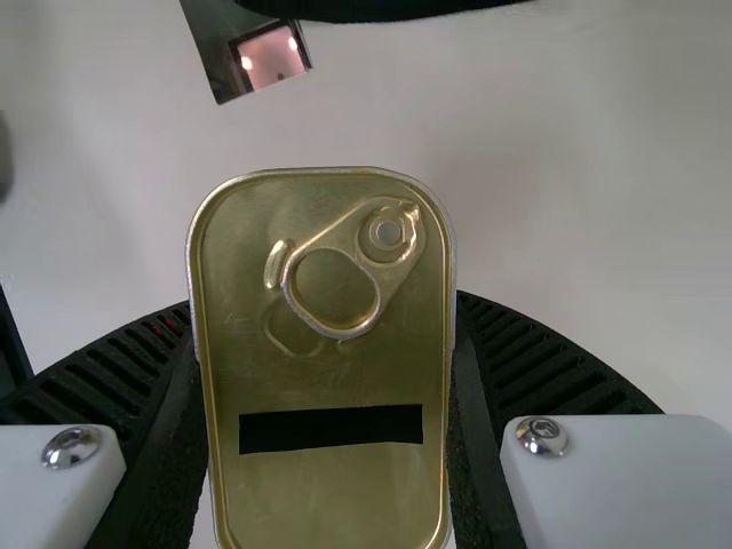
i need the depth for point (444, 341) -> 9.4 cm
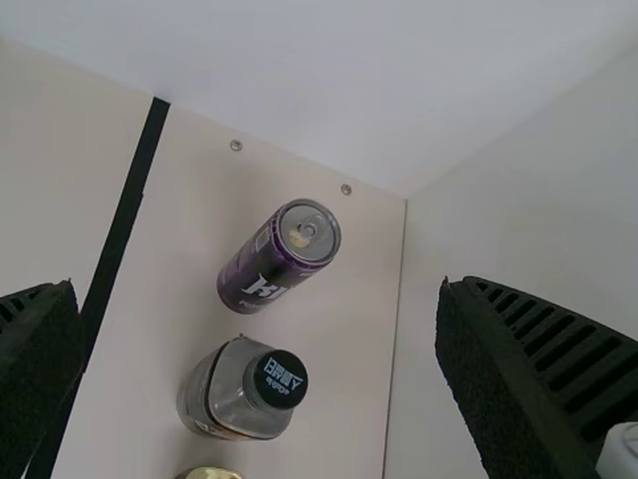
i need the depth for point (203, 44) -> 48.3 cm
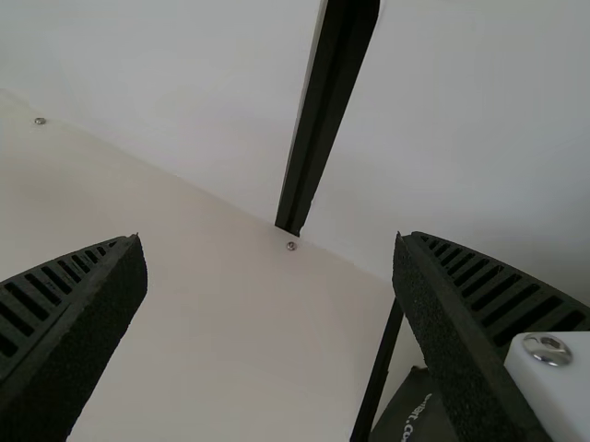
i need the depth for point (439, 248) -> 10.0 cm
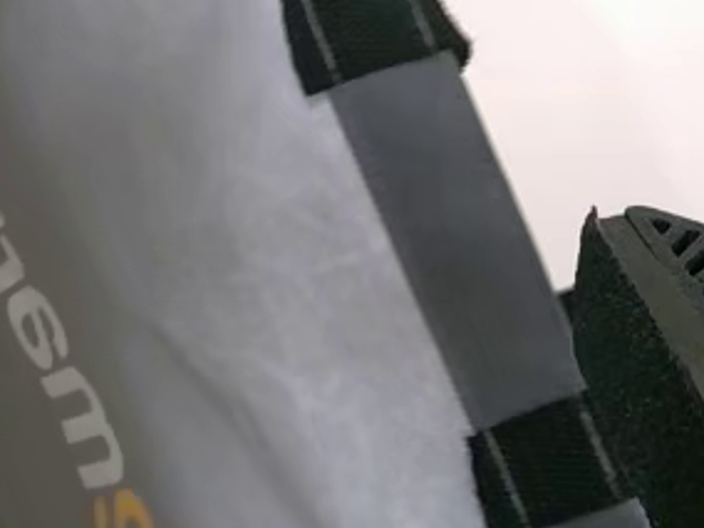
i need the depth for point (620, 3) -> 52.9 cm
